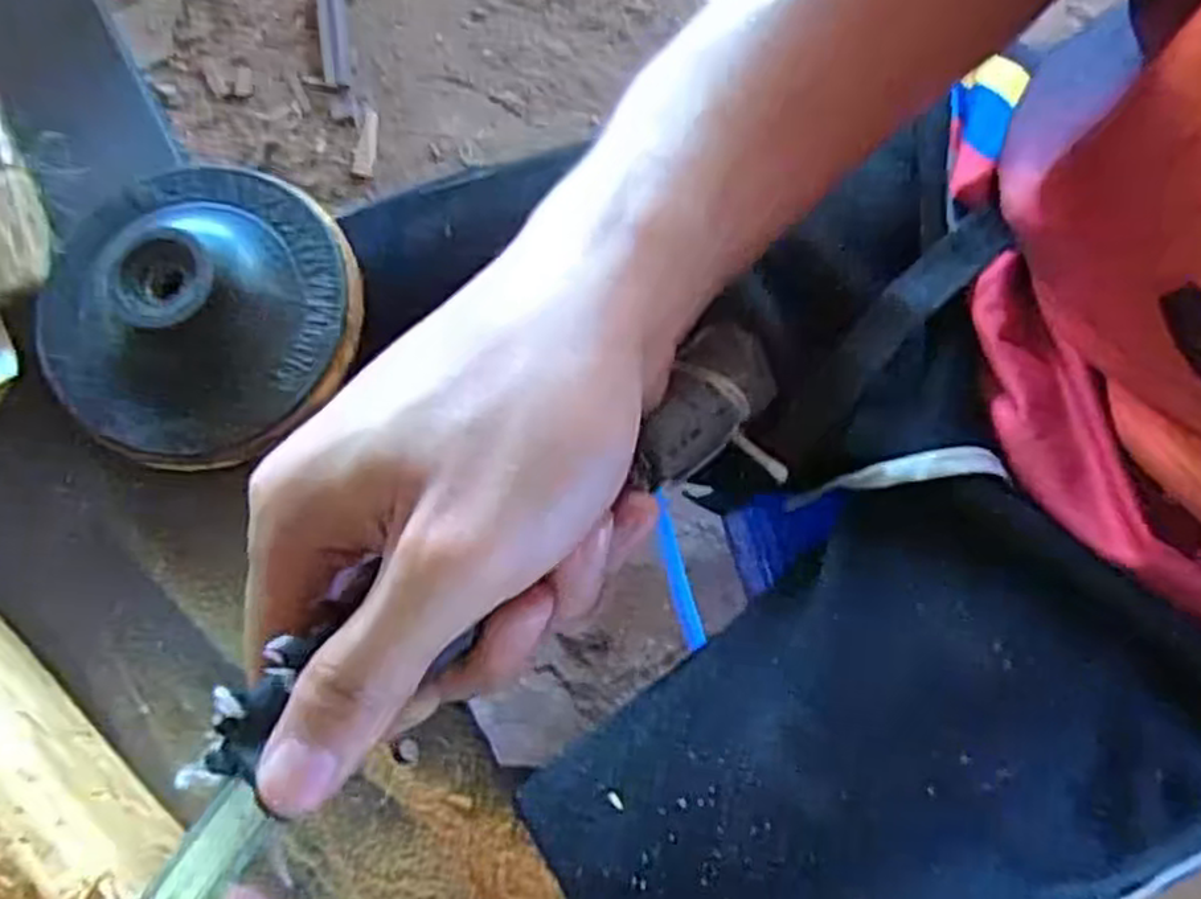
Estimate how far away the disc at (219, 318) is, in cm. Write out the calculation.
Opposite edges: (34, 318), (364, 318)
Actual size ≈ 9.2 cm
Size in the image = 364 - 34 = 330 px
Focal length ≈ 920 px
Depth = focal length × actual size / size in the image = 920 × 9.2 / 330 = 25.6 cm
